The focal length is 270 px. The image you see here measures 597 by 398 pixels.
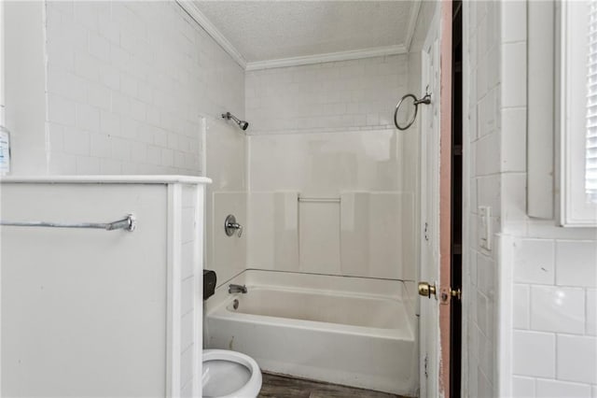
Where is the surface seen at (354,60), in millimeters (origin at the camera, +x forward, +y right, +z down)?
(2424, 507, -1246)

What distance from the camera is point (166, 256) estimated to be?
2.41ft

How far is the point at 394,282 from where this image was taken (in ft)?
7.66

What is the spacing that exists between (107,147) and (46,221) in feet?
1.86

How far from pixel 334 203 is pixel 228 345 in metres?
1.41

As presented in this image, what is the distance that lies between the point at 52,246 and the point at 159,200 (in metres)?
0.41

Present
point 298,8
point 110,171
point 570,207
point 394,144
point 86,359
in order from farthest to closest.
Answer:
point 394,144 > point 298,8 > point 110,171 > point 86,359 > point 570,207

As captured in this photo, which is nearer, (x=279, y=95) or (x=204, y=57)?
(x=204, y=57)

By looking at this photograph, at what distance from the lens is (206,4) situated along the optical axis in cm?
178

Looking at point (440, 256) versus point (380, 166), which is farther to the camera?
point (380, 166)

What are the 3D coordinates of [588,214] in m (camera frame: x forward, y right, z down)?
(0.61, 0.66, 0.03)

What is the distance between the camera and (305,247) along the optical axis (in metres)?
2.54

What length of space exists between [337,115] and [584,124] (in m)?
1.98

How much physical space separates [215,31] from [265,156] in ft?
3.55

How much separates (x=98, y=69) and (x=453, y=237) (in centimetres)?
188

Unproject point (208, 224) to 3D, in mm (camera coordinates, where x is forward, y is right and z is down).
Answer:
(2039, -681, 194)

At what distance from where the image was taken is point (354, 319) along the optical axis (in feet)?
7.63

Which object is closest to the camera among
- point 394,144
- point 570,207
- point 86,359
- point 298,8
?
point 570,207

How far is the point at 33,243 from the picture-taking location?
0.84 meters

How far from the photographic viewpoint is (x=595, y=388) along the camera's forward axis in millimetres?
662

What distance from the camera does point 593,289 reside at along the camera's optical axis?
657 mm

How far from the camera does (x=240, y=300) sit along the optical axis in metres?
2.38
